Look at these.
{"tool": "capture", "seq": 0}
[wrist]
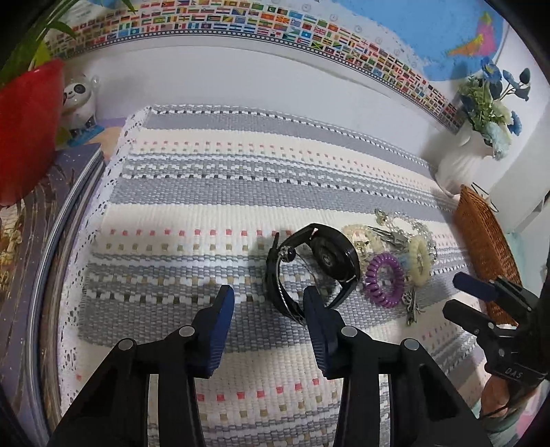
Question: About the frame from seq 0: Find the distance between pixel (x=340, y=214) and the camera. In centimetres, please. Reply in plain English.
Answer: Seen from the camera, pixel (x=340, y=214) lies at a depth of 21.9 cm.

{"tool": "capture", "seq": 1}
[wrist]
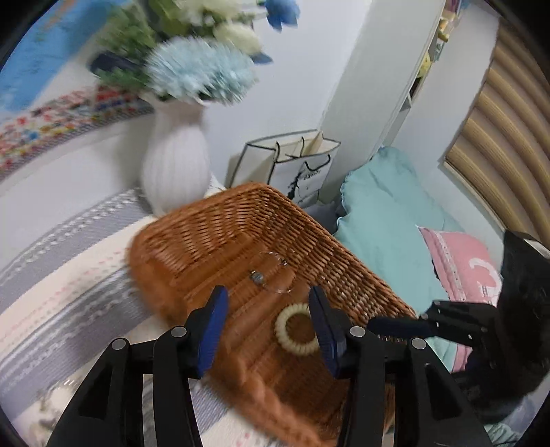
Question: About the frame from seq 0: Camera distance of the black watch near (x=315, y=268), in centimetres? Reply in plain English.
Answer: The black watch near (x=315, y=268) has a depth from the camera of 17.3 cm.

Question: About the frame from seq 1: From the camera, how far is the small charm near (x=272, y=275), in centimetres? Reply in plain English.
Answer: The depth of the small charm near (x=272, y=275) is 24.3 cm.

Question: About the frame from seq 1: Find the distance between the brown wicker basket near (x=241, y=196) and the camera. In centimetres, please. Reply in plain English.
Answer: The camera's distance to the brown wicker basket near (x=241, y=196) comes out to 25.3 cm.

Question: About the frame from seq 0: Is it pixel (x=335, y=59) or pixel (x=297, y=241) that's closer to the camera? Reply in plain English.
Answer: Between pixel (x=335, y=59) and pixel (x=297, y=241), the one that comes first in depth is pixel (x=297, y=241).

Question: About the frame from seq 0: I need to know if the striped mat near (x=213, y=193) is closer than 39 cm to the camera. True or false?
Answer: true

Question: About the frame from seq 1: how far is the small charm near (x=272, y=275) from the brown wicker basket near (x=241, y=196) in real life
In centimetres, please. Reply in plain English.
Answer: The straight-line distance between the brown wicker basket near (x=241, y=196) and the small charm near (x=272, y=275) is 10.1 cm.

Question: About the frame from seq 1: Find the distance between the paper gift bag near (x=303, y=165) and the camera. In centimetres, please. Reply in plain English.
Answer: The paper gift bag near (x=303, y=165) lies at roughly 46.5 cm from the camera.

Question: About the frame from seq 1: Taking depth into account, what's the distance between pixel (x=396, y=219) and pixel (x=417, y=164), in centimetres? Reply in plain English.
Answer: The distance from pixel (x=396, y=219) to pixel (x=417, y=164) is 80.7 cm.

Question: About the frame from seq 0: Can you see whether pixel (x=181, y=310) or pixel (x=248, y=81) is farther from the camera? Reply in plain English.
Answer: Measured from the camera, the farther of pixel (x=181, y=310) and pixel (x=248, y=81) is pixel (x=248, y=81).

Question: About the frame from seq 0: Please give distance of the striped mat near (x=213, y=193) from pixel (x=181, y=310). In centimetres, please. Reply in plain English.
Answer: Pixel (x=181, y=310) lies at a distance from the striped mat near (x=213, y=193) of about 11.2 cm.

